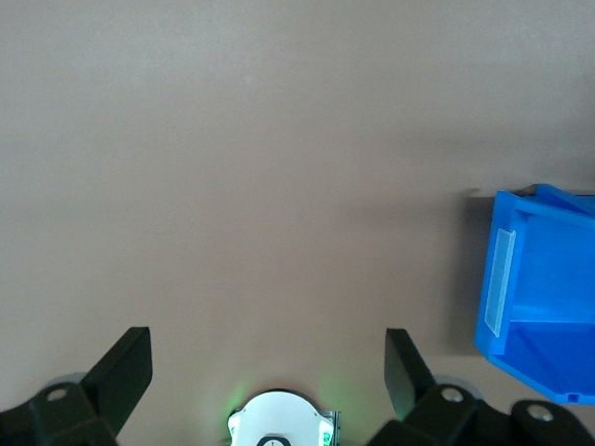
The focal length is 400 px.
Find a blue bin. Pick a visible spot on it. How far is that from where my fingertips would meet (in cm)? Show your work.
Where the fingertips would meet: at (268, 354), depth ≈ 16.4 cm
Blue bin: at (548, 327), depth ≈ 61.5 cm
Ahead = object depth - fingertip depth = 61.5 - 16.4 = 45.1 cm
Right of the fingertips ≈ 40.7 cm
Down from the fingertips ≈ 13.0 cm
Total distance = sqrt(ahead^2 + right^2 + down^2) = sqrt(45.1^2 + 40.7^2 + 13.0^2) = 62.1 cm
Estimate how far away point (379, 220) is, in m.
0.589
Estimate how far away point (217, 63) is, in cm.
54.5
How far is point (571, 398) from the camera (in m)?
0.500
